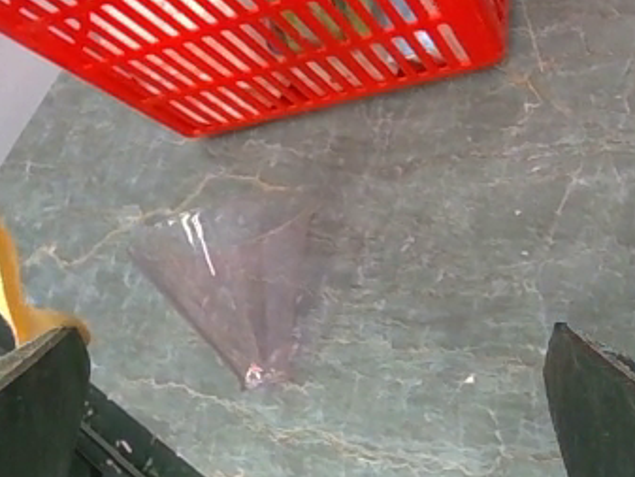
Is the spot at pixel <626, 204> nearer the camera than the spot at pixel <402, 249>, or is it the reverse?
Of the spot at pixel <626, 204> and the spot at pixel <402, 249>, the camera is closer to the spot at pixel <626, 204>.
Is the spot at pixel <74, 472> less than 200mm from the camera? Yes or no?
no
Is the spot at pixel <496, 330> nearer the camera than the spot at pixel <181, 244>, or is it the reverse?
Weighing the spot at pixel <496, 330> against the spot at pixel <181, 244> for camera distance, the nearer is the spot at pixel <496, 330>.
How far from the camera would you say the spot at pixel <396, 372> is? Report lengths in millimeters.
The camera is separated from the spot at pixel <396, 372> by 443mm.
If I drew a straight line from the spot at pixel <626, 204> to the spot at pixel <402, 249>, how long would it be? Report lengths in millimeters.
A straight line from the spot at pixel <626, 204> to the spot at pixel <402, 249> would be 128mm long.
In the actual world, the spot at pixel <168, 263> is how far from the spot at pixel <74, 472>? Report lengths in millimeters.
Measured in 3D, the distance from the spot at pixel <168, 263> to the spot at pixel <74, 472> is 155mm.
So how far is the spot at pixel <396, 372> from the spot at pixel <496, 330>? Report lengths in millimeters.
The real-world distance between the spot at pixel <396, 372> and the spot at pixel <496, 330> is approximately 60mm.
